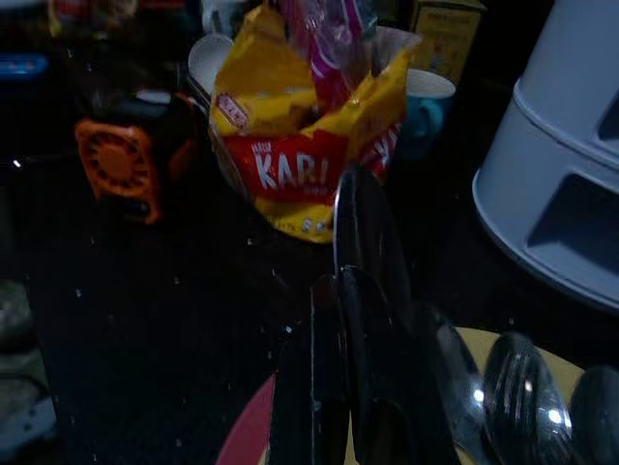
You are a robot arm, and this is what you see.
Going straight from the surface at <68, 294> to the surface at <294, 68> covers 224 mm.
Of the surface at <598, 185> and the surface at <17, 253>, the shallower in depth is the surface at <598, 185>.
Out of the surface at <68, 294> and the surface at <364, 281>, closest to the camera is the surface at <364, 281>.
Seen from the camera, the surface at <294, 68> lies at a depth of 281 mm.
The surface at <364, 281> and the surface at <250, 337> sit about 179 mm from each other.
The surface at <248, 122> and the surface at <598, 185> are 239 mm apart.
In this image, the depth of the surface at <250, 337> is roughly 254 mm.
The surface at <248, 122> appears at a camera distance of 281 mm.
